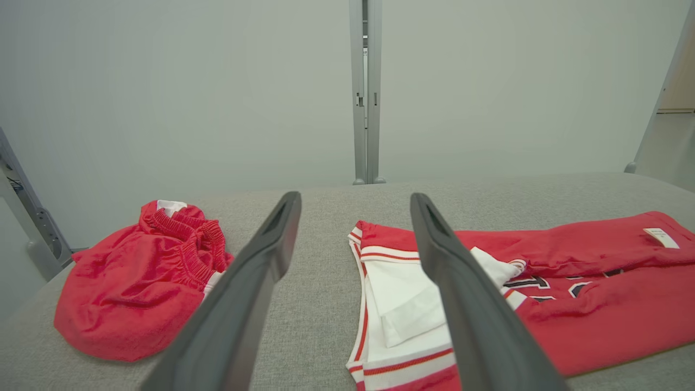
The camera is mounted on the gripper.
In this image, the depth of point <346, 19> is roughly 660 mm.
The grey vertical post near <360, 92> lies at roughly 736 mm from the camera.
Looking at the red jersey garment near <598, 309> and point <318, 142>, the camera sits closer to the red jersey garment near <598, 309>.
Measured from the camera, point <277, 185> is 823 mm away.
